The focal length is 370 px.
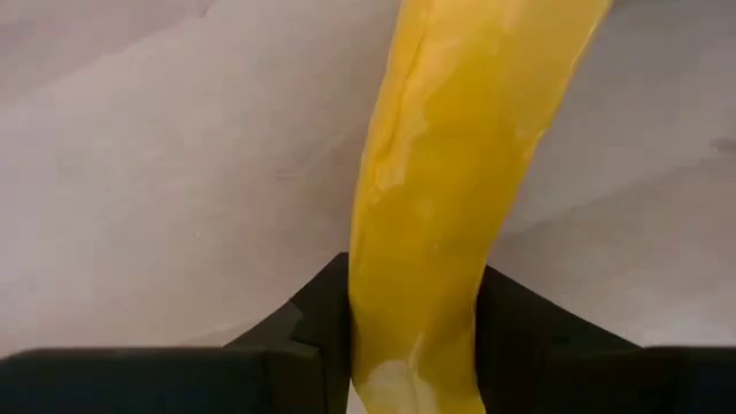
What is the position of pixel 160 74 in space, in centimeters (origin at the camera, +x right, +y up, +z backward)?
(-5.6, 3.6, -9.8)

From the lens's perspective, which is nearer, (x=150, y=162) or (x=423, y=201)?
(x=423, y=201)

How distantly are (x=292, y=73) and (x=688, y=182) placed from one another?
0.12m

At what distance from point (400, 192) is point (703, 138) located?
101mm

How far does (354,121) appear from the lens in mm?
103

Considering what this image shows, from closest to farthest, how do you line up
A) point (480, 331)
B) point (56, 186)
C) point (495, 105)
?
1. point (495, 105)
2. point (480, 331)
3. point (56, 186)

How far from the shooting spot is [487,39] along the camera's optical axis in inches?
2.42

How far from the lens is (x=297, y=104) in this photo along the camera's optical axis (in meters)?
0.10

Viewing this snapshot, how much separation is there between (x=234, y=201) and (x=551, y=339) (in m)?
0.09

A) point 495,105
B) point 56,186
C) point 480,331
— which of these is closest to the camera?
point 495,105

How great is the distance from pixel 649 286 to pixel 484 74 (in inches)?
4.13

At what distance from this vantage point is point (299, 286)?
117 mm

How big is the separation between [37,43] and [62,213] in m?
0.05

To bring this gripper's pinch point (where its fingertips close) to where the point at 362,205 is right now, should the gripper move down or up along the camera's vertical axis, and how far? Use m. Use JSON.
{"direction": "up", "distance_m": 0.020}

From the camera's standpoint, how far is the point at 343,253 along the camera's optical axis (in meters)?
0.11

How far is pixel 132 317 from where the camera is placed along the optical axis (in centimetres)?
11.9

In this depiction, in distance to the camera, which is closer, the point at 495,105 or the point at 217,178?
the point at 495,105

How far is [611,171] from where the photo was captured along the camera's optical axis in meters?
0.11

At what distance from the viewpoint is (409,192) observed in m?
0.07

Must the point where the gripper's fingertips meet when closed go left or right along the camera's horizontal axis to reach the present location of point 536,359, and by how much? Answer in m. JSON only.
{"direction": "right", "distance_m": 0.017}

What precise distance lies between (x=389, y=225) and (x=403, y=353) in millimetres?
30

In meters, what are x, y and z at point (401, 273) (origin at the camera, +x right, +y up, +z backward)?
(0.006, -0.013, -0.076)

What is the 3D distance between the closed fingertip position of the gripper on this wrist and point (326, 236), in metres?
0.03

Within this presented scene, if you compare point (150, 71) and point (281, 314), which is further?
point (150, 71)

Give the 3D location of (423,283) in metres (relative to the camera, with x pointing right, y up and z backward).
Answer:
(0.011, -0.015, -0.076)

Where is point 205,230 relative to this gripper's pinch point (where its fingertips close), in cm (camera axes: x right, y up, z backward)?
(-6.0, 1.3, -0.2)

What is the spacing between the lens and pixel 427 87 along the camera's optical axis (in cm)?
6.5
